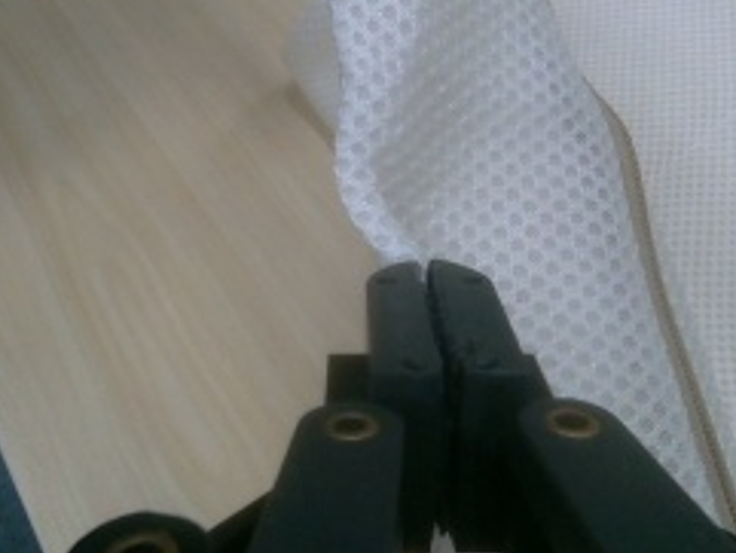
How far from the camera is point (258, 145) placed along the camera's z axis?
0.28 metres

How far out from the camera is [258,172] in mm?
270

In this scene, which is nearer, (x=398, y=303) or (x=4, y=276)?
(x=398, y=303)

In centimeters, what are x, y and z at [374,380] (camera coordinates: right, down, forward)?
(0.1, 1.2, 7.9)

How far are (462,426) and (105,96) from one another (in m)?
0.27

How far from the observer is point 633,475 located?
0.203 ft

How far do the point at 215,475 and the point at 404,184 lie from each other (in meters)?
0.14

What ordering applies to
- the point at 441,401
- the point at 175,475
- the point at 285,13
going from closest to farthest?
1. the point at 441,401
2. the point at 175,475
3. the point at 285,13

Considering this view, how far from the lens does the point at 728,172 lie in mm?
240

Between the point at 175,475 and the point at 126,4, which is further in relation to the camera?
the point at 126,4

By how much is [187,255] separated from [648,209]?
0.567ft

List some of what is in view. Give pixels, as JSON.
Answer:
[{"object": "mesh", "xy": [480, 135]}]

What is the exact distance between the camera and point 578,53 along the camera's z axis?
0.886ft

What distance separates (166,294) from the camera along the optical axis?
0.25m

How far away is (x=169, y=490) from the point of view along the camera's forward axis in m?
0.22

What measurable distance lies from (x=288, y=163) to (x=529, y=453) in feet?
0.71

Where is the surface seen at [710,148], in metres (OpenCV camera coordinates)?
(0.127, -0.048, 0.245)

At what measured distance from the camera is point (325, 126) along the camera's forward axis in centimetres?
27.4
